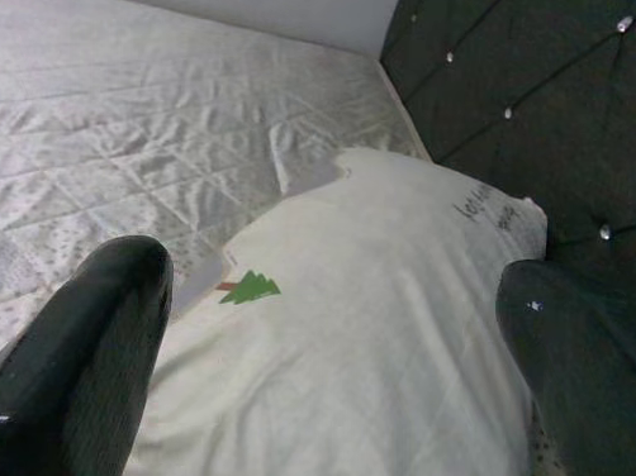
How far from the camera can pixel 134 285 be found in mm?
81

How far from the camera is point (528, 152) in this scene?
0.724 metres

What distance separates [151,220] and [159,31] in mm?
672

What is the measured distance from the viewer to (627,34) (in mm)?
587

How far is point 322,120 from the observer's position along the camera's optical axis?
1.005 m

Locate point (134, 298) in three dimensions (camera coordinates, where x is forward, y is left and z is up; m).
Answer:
(0.080, 0.029, -0.009)

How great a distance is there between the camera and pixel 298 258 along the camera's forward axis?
1.403 feet

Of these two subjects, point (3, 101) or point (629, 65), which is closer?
point (629, 65)

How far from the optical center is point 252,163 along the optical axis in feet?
2.679

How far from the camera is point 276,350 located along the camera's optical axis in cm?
35.4

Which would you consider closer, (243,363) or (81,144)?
(243,363)

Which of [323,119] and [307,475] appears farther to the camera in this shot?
[323,119]

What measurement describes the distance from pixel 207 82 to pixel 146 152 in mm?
297

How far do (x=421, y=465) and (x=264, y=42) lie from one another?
44.58 inches

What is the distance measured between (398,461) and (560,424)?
0.850 feet

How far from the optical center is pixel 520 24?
78.5 centimetres

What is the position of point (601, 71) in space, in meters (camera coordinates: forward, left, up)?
(0.618, -0.337, 0.198)

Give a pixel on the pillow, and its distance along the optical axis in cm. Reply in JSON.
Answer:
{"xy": [362, 353], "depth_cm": 36.1}
